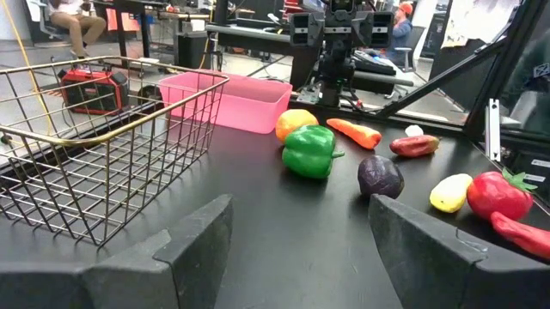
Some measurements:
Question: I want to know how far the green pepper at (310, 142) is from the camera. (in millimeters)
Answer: 399 mm

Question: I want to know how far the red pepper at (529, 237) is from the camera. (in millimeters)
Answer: 321 mm

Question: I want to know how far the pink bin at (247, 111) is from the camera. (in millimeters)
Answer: 548 mm

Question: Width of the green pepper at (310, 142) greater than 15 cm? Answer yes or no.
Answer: no

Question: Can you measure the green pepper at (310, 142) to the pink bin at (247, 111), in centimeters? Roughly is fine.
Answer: 20 cm

